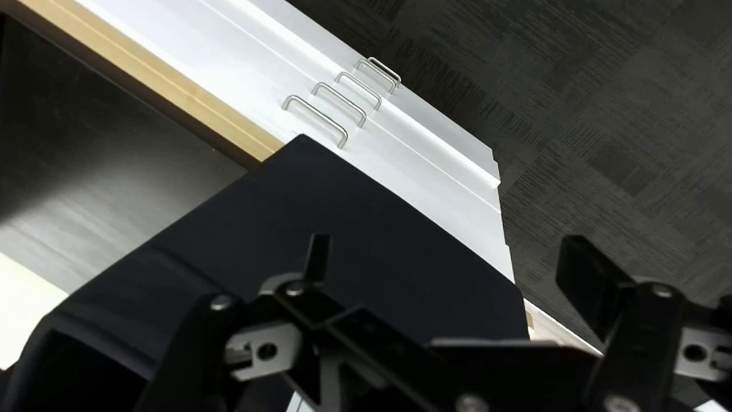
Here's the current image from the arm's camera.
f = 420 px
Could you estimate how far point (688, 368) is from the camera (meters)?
0.116
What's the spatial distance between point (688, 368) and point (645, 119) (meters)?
1.387
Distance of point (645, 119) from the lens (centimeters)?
124.7
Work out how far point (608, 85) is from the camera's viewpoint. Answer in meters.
1.230
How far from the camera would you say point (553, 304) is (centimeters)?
157.8
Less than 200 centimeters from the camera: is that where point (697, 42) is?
yep
